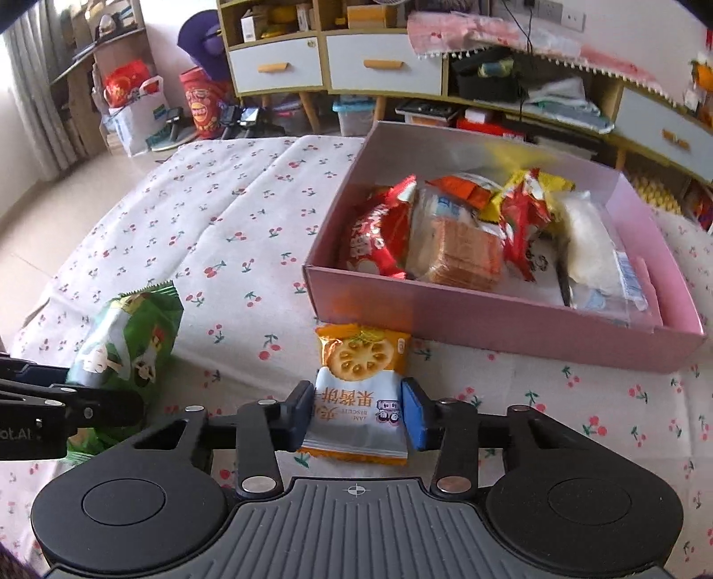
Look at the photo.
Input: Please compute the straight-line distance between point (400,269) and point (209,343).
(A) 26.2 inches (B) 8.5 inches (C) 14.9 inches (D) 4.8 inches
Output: (D)
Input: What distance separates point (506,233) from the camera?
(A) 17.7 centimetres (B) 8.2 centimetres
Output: (A)
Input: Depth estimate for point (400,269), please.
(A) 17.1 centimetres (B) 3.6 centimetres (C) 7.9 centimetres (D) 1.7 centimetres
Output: (A)
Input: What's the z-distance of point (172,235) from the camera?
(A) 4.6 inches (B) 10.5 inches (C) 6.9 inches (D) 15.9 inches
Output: (B)
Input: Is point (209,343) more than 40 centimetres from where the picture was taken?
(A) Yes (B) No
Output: (B)
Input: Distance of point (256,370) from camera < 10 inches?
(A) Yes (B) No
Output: (A)
